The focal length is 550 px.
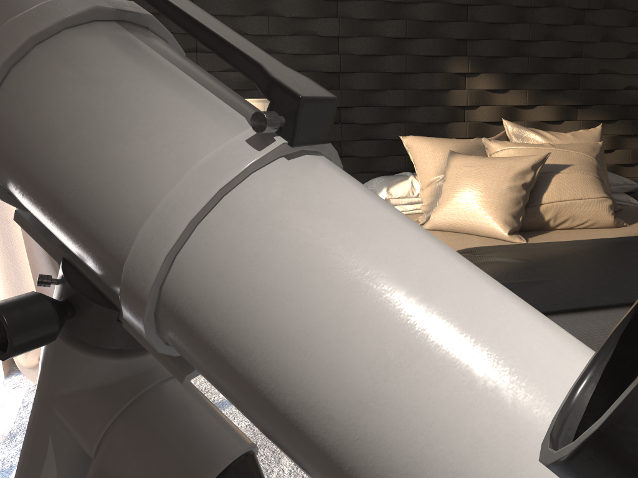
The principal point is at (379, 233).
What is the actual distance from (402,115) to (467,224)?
1.17 meters

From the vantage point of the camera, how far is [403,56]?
3272 mm

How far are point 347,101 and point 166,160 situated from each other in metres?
3.17

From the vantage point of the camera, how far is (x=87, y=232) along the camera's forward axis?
199 mm

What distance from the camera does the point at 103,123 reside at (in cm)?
20

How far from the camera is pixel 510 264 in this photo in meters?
2.02

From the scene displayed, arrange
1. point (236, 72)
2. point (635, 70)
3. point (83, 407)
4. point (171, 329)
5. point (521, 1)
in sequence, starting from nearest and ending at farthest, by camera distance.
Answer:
point (171, 329) < point (83, 407) < point (236, 72) < point (521, 1) < point (635, 70)

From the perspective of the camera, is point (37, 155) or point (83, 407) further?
point (83, 407)

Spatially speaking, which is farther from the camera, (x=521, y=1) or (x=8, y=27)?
(x=521, y=1)

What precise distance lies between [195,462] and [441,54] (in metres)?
3.32

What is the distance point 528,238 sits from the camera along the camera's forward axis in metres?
2.46

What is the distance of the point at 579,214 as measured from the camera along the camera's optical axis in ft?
8.42

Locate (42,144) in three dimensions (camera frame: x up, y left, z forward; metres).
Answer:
(0.03, 0.12, 0.20)

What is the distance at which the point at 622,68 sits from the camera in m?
3.63

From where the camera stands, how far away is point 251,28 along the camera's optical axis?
121 inches

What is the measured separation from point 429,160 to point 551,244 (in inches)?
34.5

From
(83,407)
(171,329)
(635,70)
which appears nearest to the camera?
(171,329)

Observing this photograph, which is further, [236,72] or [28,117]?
[236,72]

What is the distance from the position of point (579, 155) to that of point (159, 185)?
2738mm

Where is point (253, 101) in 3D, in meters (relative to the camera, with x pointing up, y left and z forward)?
(0.60, 0.57, 2.49)

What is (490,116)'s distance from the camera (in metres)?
3.48

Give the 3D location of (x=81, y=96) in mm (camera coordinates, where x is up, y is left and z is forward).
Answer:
(51, 110, 202)

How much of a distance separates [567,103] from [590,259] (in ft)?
6.09
